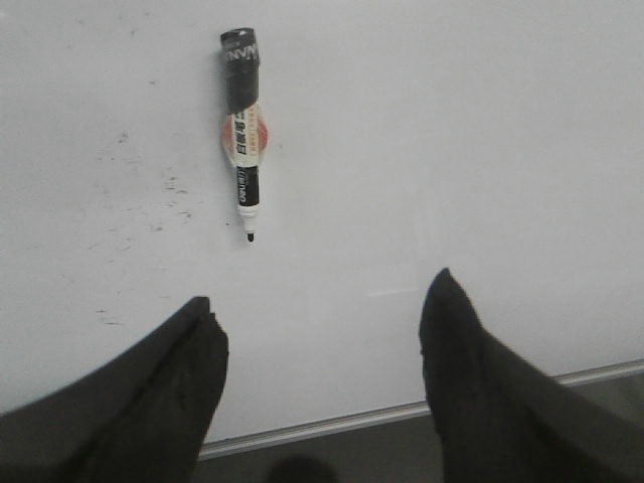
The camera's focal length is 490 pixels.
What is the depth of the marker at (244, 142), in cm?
32.1
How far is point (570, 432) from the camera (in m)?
0.066
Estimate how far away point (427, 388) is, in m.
0.119
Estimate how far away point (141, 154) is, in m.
0.328
